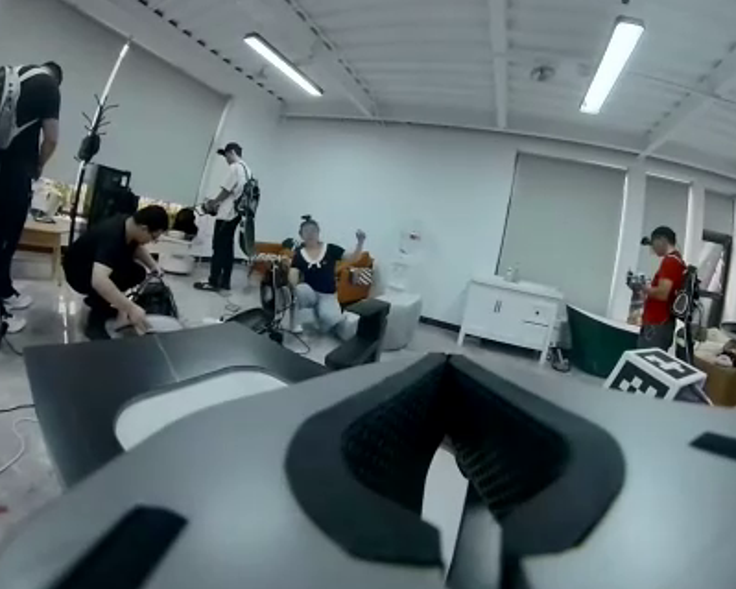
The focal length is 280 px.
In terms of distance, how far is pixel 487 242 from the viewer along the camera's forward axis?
3.118 metres

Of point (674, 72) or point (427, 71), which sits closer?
point (674, 72)

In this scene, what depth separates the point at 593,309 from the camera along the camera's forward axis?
2.755 meters

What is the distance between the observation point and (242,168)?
9.409 ft

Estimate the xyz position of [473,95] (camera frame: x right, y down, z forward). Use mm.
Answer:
(1108, -2244, 2453)

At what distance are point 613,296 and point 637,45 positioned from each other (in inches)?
108.94

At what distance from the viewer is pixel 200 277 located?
11.479ft

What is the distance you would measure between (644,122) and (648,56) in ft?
3.875

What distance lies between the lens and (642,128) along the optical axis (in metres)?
1.740

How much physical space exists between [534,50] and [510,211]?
75.23 inches

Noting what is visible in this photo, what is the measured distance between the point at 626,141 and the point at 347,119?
3.961m

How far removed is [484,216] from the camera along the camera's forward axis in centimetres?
309.7

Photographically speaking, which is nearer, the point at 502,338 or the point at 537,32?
the point at 537,32

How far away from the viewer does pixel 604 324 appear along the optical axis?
6.736 ft

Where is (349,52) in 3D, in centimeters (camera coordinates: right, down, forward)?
(-34.6, -247.6, 228.1)

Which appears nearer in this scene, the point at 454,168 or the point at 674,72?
the point at 674,72

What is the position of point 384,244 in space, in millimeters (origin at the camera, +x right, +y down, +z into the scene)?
(207, -655, 3689)

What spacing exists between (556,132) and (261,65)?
4.004 metres

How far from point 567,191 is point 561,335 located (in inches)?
70.05

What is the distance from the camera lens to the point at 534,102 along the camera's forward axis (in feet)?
7.156

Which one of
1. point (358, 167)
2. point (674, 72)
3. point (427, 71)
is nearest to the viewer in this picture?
point (674, 72)

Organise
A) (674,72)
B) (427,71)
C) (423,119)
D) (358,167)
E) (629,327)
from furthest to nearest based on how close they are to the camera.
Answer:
(358,167)
(423,119)
(427,71)
(629,327)
(674,72)

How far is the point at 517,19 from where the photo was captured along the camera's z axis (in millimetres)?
1175
